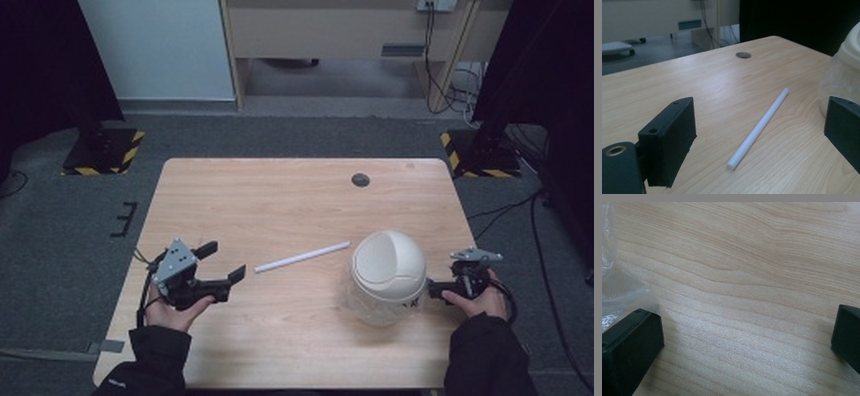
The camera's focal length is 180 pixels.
(1) Range to the surface at (627, 21)? (Unit: cm)
Solution: The surface at (627, 21) lies at roughly 126.8 cm from the camera.
(2) What depth would a depth sensor at the camera report for the surface at (850, 97)? (Unit: cm)
Solution: The surface at (850, 97) has a depth from the camera of 25.7 cm.
(3) Find the depth of the surface at (771, 163). (Unit: cm)
Solution: The camera sees the surface at (771, 163) at a depth of 25.1 cm.
(4) how far the surface at (744, 139) from the surface at (627, 21)
(Unit: cm)
Solution: A straight line from the surface at (744, 139) to the surface at (627, 21) would be 136.8 cm long.
(5) Next: depth of the surface at (794, 37) minus depth of the surface at (744, 139). (Unit: cm)
Solution: The camera's distance to the surface at (794, 37) is greater than its distance to the surface at (744, 139) by 92.2 cm.
(6) I want to know how far the surface at (705, 65) is from the camera. (Unit: cm)
Solution: Measured from the camera, the surface at (705, 65) is 47.5 cm away.
(7) Depth to the surface at (646, 91), please. (Unit: cm)
Solution: The surface at (646, 91) sits 37.7 cm from the camera.
